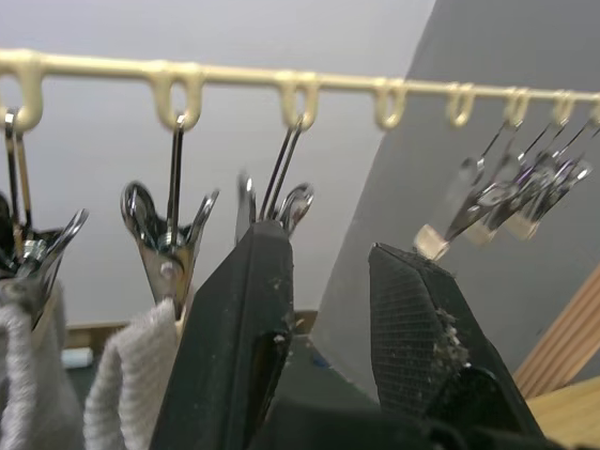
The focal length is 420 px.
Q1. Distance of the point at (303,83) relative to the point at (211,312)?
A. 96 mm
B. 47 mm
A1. A

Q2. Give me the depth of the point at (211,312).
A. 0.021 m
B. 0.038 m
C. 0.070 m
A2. C

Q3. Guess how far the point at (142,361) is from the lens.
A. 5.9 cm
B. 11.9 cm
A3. B

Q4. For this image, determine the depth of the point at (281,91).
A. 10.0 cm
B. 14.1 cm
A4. B

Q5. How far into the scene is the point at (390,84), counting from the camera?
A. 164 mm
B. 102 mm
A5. A

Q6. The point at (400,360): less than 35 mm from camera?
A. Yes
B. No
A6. B

